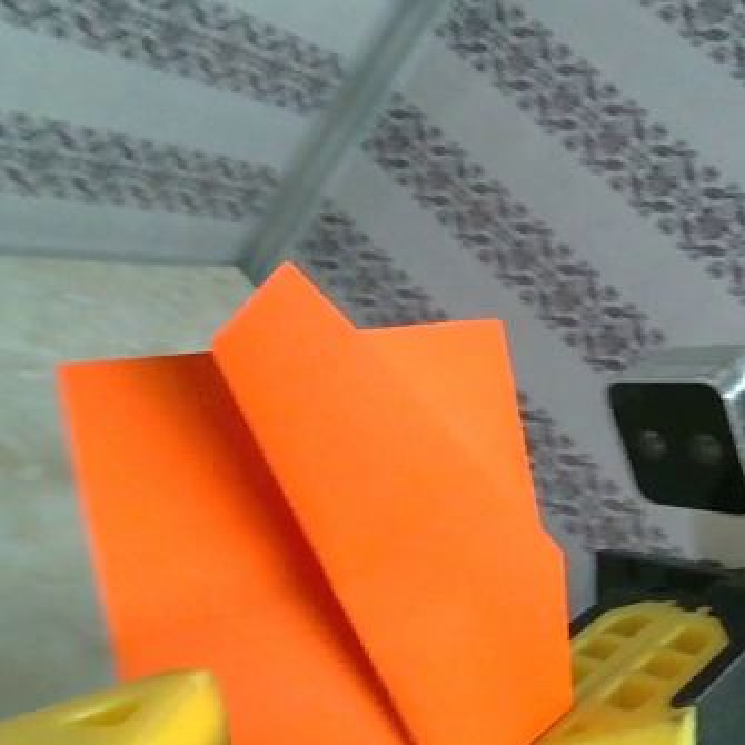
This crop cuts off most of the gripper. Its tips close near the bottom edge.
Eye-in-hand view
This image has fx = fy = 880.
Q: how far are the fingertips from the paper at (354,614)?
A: The paper at (354,614) is 7.9cm away.
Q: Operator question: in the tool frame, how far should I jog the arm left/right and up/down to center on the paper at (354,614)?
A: Move 2.6cm to the left and 3.9cm down.
